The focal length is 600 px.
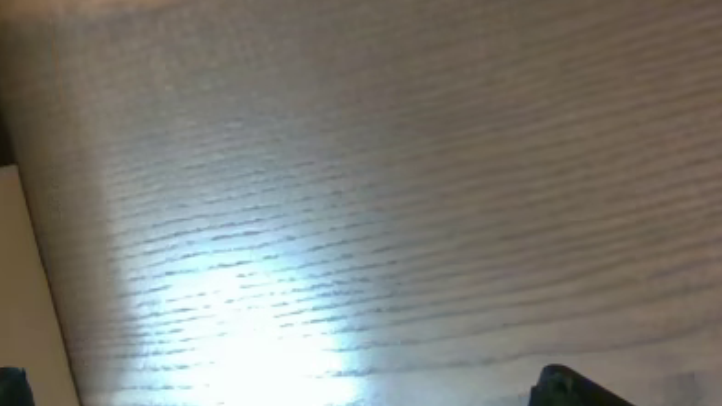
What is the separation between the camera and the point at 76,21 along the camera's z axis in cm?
21.3

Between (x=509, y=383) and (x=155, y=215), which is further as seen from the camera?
(x=509, y=383)

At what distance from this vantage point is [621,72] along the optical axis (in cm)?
22.4

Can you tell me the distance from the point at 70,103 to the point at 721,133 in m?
0.242

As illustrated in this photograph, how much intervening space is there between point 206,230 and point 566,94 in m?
0.145

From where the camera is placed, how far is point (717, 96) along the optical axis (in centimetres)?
22.7

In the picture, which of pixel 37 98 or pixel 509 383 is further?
pixel 509 383

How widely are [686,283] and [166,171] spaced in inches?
8.07

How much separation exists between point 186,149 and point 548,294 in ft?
0.501

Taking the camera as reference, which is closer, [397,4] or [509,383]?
[397,4]

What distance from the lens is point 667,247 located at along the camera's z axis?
0.241m

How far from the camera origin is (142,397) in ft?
0.838

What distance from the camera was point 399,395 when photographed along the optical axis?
25.7 centimetres

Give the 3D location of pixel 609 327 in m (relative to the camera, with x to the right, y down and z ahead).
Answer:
(0.096, 0.049, 0.250)

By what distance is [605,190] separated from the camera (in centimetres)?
23.5

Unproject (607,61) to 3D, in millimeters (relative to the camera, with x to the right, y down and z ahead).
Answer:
(85, -50, 223)

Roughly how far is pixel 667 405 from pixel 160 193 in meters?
0.221

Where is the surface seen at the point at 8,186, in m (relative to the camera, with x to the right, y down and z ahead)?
(-0.140, -0.007, 0.220)

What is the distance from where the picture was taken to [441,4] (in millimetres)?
216

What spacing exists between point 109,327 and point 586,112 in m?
0.209

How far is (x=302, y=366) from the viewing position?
9.94 inches
